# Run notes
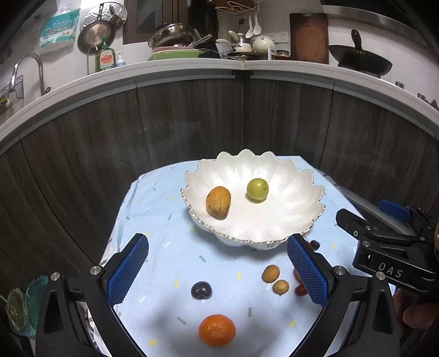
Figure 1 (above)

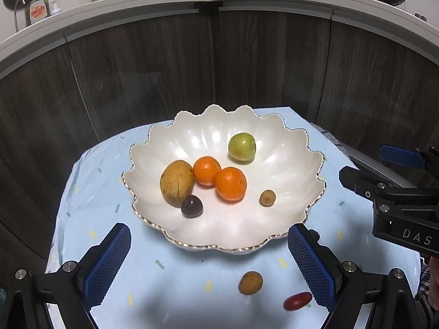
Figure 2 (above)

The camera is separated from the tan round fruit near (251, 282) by 19 centimetres.
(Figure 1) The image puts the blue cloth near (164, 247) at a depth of 28 centimetres.
